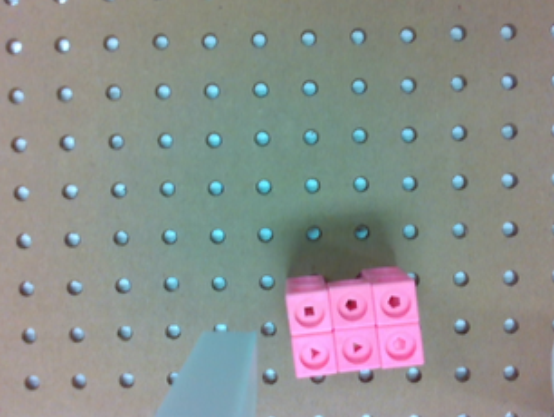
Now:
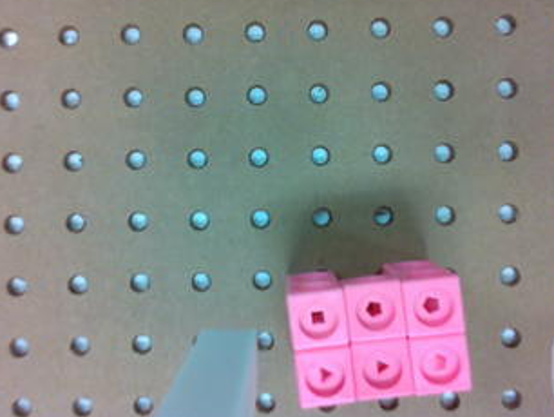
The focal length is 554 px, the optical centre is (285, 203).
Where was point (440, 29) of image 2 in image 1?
[406, 87]
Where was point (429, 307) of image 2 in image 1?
[393, 303]
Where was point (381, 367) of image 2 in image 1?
[356, 347]
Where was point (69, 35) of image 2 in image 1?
[114, 91]
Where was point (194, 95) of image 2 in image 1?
[213, 138]
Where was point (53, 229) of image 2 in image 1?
[103, 243]
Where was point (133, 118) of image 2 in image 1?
[165, 157]
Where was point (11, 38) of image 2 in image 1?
[68, 94]
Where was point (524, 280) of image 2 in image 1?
[472, 281]
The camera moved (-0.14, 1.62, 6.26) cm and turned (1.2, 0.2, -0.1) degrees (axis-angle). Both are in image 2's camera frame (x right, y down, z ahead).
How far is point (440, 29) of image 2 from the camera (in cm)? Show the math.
Match in image 1: (406, 87)
Lens distortion: small
Corrected for the turn = (406, 87) rotated by (-1.2, -0.2, 0.1) degrees = (404, 99)
Parallax in y = 99 - 29 = 70 px
Pixels from centre = 99 - 203 = -104 px
Depth = (focal length * move down - pixels from centre * move ahead) / parallax = (554 * 1.62 - (-104) * 6.26) / 70 = (897.48 - (-651.04)) / 70 = 1548.52 / 70 = 22.1 cm
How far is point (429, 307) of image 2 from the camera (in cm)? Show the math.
Match in image 1: (393, 303)
Lens distortion: small
Corrected for the turn = (393, 303) rotated by (-1.2, -0.2, 0.1) degrees = (391, 315)
Parallax in x = 391 - 429 = -38 px
Pixels from centre = 391 - 285 = 106 px
Depth = (focal length * move right - pixels from centre * move ahead) / parallax = (554 * (-0.14) - 106 * 6.26) / (-38) = (-77.56 - 663.56) / (-38) = -741.12 / (-38) = 19.5 cm
